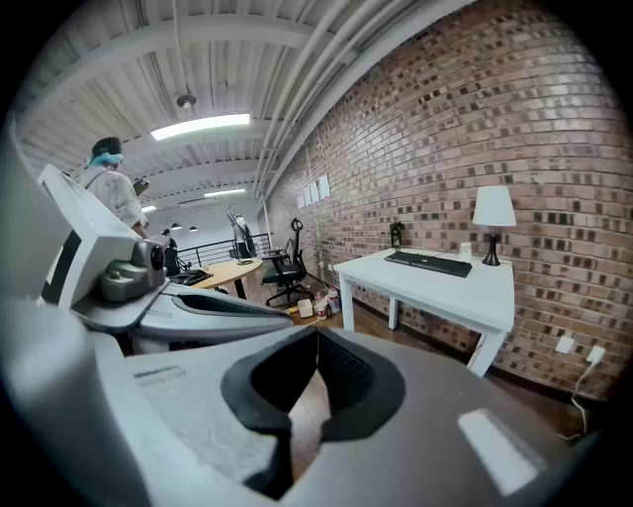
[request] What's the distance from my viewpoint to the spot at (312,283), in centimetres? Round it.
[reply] 261 centimetres
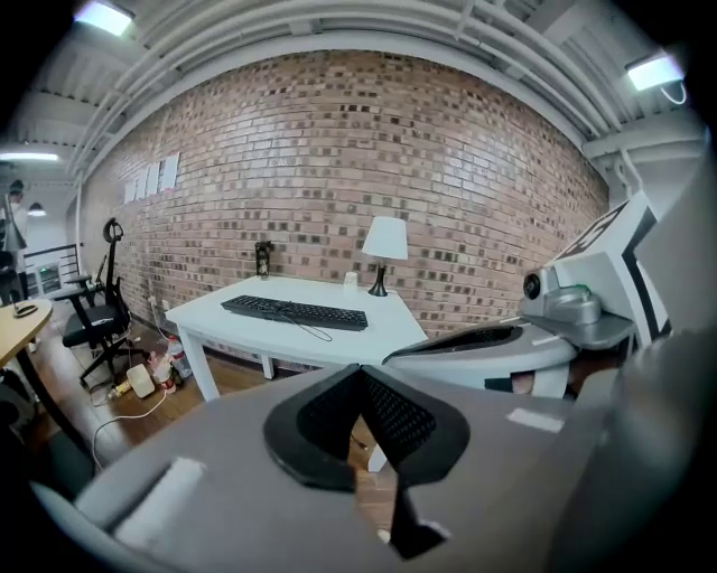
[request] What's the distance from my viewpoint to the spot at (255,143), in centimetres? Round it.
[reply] 74 centimetres
